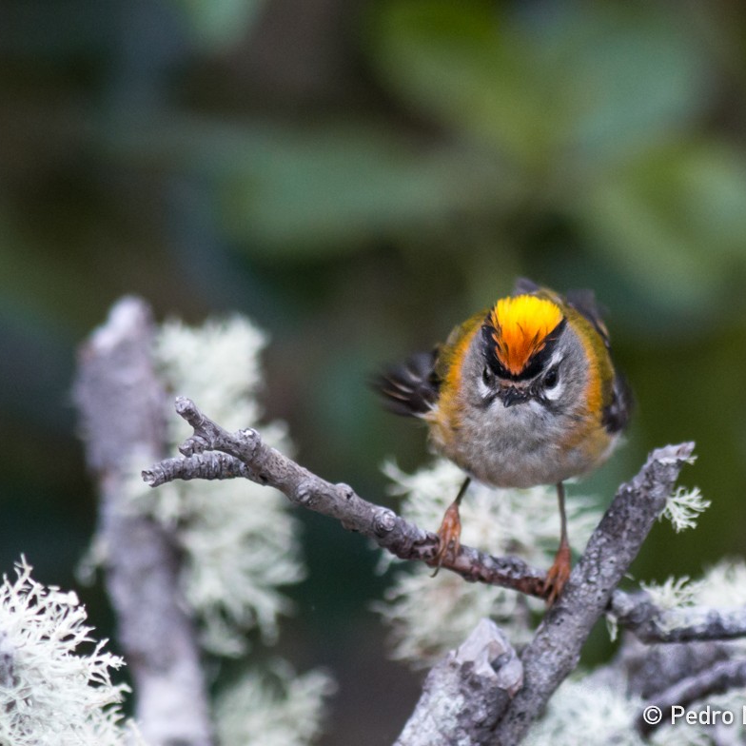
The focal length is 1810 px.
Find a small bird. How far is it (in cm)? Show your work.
Location: (519, 402)
Edge pixels: (439, 565), (557, 294)
Size in pixels = √((557 − 439)² + (565 − 294)²) = 296 px
Real size ≈ 6.9 cm
Depth = focal length × real size / size in pixels = 1810 × 6.9 / 296 = 42.2 cm
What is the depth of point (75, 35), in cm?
59.7
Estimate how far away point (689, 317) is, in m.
0.586
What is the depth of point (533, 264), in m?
0.606
